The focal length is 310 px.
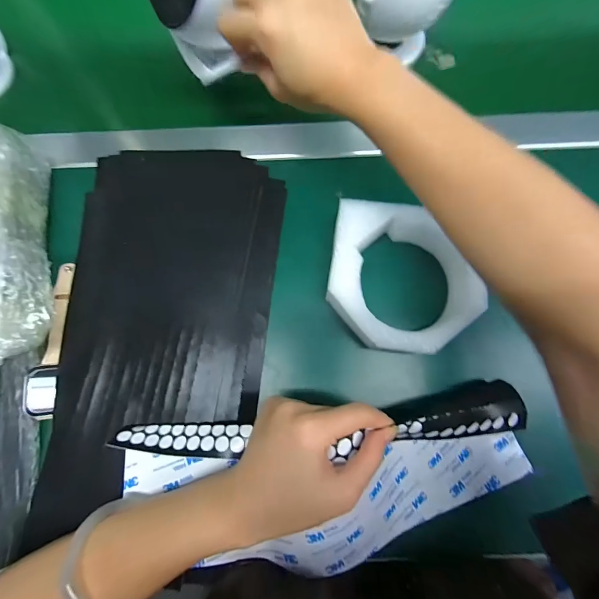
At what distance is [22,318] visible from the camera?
23.9cm

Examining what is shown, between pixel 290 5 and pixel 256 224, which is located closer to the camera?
pixel 290 5

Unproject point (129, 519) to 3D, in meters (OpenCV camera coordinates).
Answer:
(-0.109, 0.141, 0.201)

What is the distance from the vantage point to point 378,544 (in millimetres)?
221

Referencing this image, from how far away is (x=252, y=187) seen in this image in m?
0.302

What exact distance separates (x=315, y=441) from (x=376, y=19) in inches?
13.88

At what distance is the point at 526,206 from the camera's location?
0.163 m

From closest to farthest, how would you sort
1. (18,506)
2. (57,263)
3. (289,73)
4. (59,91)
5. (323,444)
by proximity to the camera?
(323,444)
(289,73)
(18,506)
(57,263)
(59,91)

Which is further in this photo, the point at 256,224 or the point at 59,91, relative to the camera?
the point at 59,91

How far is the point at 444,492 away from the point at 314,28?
12.92 inches

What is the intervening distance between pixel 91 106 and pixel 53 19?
0.527 feet

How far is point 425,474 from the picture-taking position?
238 mm

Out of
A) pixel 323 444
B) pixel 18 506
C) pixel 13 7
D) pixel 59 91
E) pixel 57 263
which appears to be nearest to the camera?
pixel 323 444

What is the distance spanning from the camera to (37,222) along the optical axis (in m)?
0.280

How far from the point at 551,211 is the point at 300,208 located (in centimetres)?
19.4

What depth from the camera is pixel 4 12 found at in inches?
22.29

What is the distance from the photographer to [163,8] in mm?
240

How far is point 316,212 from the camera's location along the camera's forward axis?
30.1 centimetres

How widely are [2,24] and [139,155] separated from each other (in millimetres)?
598

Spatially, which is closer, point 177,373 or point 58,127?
point 177,373

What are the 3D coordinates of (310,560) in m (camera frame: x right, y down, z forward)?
(0.007, 0.175, 0.210)

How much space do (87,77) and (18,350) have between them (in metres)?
0.763

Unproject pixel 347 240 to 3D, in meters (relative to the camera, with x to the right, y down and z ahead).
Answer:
(0.038, -0.047, 0.253)
